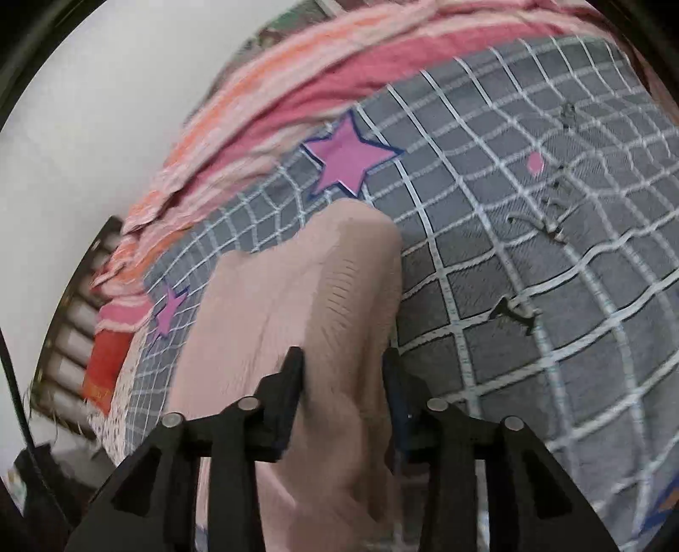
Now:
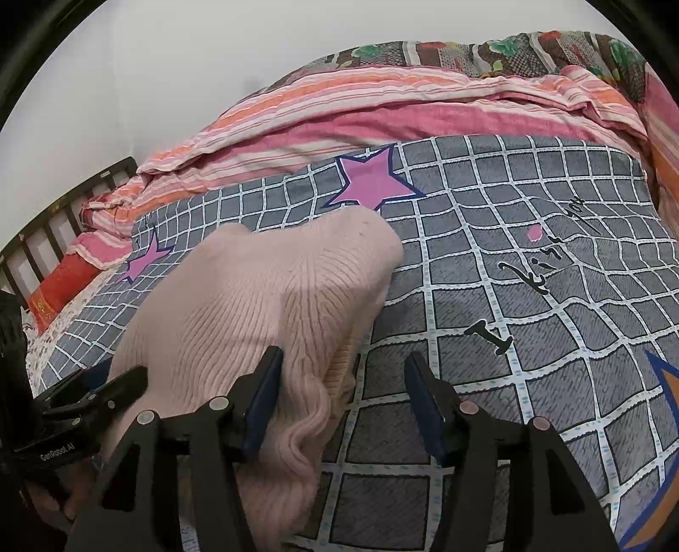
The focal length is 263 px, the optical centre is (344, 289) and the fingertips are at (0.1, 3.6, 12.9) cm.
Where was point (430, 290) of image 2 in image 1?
[444, 275]
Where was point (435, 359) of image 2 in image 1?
[465, 355]
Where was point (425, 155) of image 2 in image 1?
[389, 107]
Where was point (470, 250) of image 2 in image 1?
[473, 212]
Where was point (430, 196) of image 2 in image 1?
[412, 151]
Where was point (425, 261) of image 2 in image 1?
[430, 237]
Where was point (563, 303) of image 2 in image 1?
[586, 257]
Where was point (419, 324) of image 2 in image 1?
[442, 317]
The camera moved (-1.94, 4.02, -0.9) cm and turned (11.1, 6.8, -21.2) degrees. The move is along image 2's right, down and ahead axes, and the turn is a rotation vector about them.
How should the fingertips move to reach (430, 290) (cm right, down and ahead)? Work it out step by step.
Match in image 1: (444, 275)
Lens distortion: small
Corrected for the turn = (444, 275) rotated by (-11.1, -6.8, 21.2) degrees = (401, 356)
Shift in y = 356 - 290 = 66 px
Pixels from centre = 356 - 289 = 67 px
Depth = (focal length * move down - pixels from centre * move ahead) / shift = (263 * 4.02 - 67 * (-0.9)) / 66 = (1057.26 - (-60.3)) / 66 = 1117.56 / 66 = 16.9 cm
Right of the camera: about 5.7 cm
Down from the camera: about 0.0 cm
From the fingertips = (right, down, depth) - fingertips = (5.7, 0.0, 16.9) - (0.1, 3.6, 12.9) = (5.6, -3.6, 4.0) cm
Would closing now pinch that exact spot? no
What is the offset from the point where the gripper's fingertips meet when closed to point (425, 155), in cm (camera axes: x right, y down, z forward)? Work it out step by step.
Match in image 1: (389, 107)
Lens distortion: too large to triangulate
Depth: about 27.4 cm
Right of the camera: about 9.7 cm
Down from the camera: about -16.1 cm
From the fingertips = (right, down, depth) - fingertips = (9.7, -16.1, 27.4) - (0.1, 3.6, 12.9) = (9.6, -19.7, 14.5) cm
Would closing now pinch that exact spot? no
